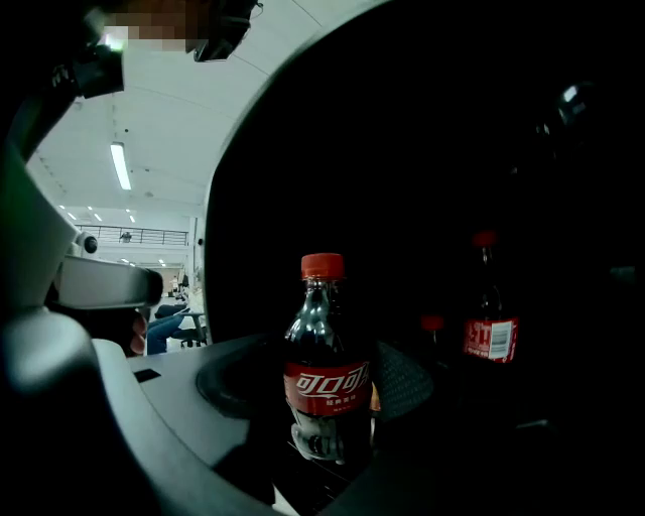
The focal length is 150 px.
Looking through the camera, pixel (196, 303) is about 1.38 metres away.
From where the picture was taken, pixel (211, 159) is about 1.95 metres away.
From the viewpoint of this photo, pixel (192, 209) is 3.02 metres away.
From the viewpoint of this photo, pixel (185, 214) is 2.94 metres away.
